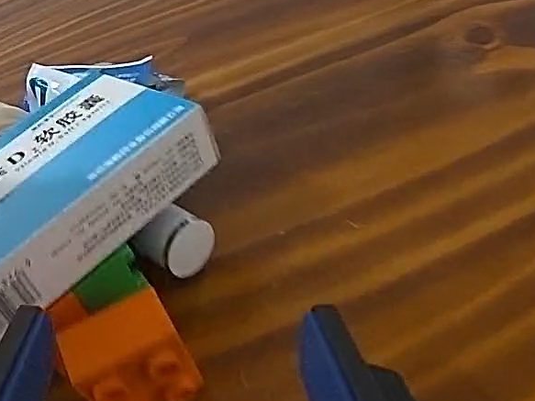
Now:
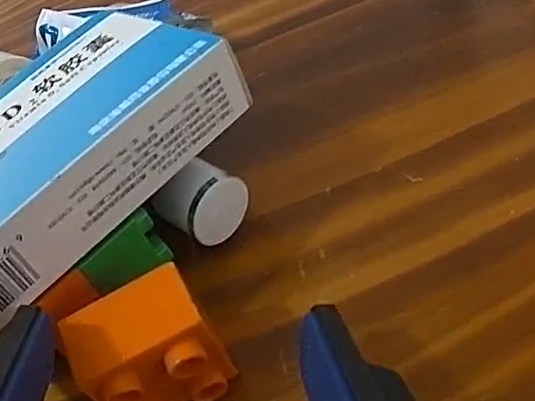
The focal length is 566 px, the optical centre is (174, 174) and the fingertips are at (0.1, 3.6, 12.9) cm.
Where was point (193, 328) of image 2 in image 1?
[170, 341]
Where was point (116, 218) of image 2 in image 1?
[105, 251]
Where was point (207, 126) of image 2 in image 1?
[183, 176]
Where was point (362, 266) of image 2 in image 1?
[309, 296]
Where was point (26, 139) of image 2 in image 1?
[31, 182]
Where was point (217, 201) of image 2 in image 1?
[188, 240]
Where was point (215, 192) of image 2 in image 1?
[186, 232]
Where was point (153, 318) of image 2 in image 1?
[137, 332]
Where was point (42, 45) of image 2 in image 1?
[32, 96]
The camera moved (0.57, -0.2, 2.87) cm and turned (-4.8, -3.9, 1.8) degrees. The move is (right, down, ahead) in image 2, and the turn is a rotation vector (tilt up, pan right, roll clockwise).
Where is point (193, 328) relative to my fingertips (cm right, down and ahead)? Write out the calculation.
Match in image 1: (170, 341)
Lens distortion: small
Corrected for the turn = (170, 341) rotated by (4.8, 3.9, -1.8) degrees = (213, 290)
Parallax in y = 290 - 328 = -38 px
Pixels from centre = 290 - 174 = 116 px
Depth = (focal length · move down - pixels from centre · move ahead) / parallax = (566 · (-0.2) - 116 · 2.87) / (-38) = (-113.2 - 332.92) / (-38) = -446.12 / (-38) = 11.7 cm
Right of the camera = (x - centre x) · depth / focal length = (193 - 174) · 11.7 / 566 = 0.4 cm
Down from the camera = (y - centre y) · depth / focal length = (328 - 174) · 11.7 / 566 = 3.2 cm
Offset = (right, down, depth) - fingertips = (0.4, 3.2, 11.7) - (0.1, 3.6, 12.9) = (0.3, -0.4, -1.2) cm
If I closed now, would that point be between the fingertips? yes
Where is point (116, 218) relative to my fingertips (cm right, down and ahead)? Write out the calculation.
Match in image 1: (105, 251)
Lens distortion: small
Corrected for the turn = (105, 251) rotated by (4.8, 3.9, -1.8) degrees = (146, 204)
Parallax in x = 146 - 116 = 30 px
Pixels from centre = 146 - 174 = -28 px
Depth = (focal length · move right - pixels from centre · move ahead) / parallax = (566 · 0.57 - (-28) · 2.87) / 30 = (322.62 - (-80.36)) / 30 = 402.98 / 30 = 13.4 cm
Right of the camera = (x - centre x) · depth / focal length = (116 - 174) · 13.4 / 566 = -1.4 cm
Down from the camera = (y - centre y) · depth / focal length = (218 - 174) · 13.4 / 566 = 1.0 cm
Offset = (right, down, depth) - fingertips = (-1.4, 1.0, 13.4) - (0.1, 3.6, 12.9) = (-1.5, -2.6, 0.5) cm
If I closed now, would that point be between the fingertips? no
